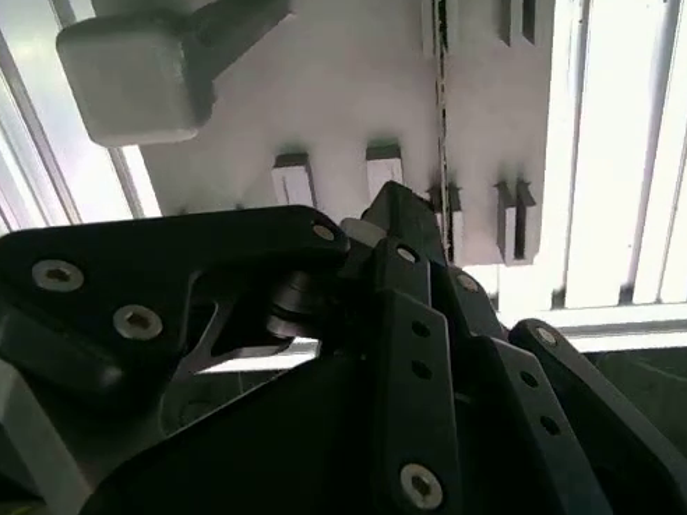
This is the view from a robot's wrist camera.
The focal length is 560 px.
Prompt: Let me know the depth of the blocks at column 426, row 11.
Response: Seen from the camera, the blocks at column 426, row 11 lie at a depth of 22.3 cm.

Prompt: Of point column 388, row 339 and point column 268, row 342, which sits deeper in the scene?
Response: Of point column 388, row 339 and point column 268, row 342, the one farther from the camera is point column 268, row 342.

Prompt: What's the z-distance of point column 37, row 120 from the camera?
Response: The image puts point column 37, row 120 at a depth of 29.5 cm.

